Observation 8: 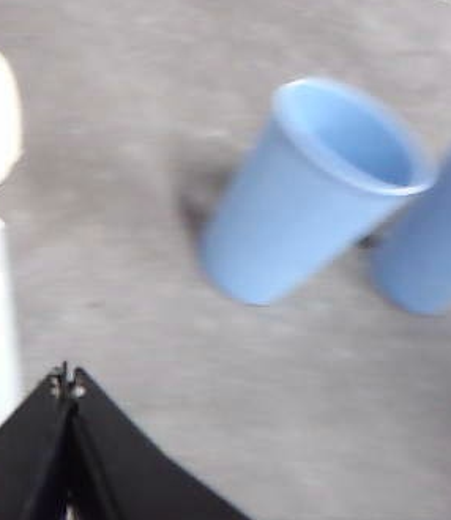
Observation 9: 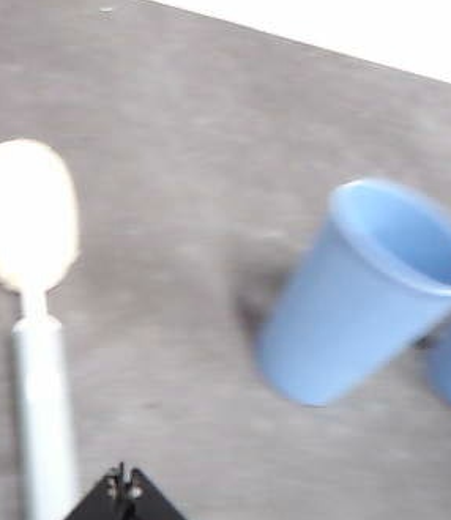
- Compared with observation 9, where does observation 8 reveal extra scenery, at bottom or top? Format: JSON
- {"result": "bottom"}
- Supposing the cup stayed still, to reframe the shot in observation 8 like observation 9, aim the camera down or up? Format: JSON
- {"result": "up"}
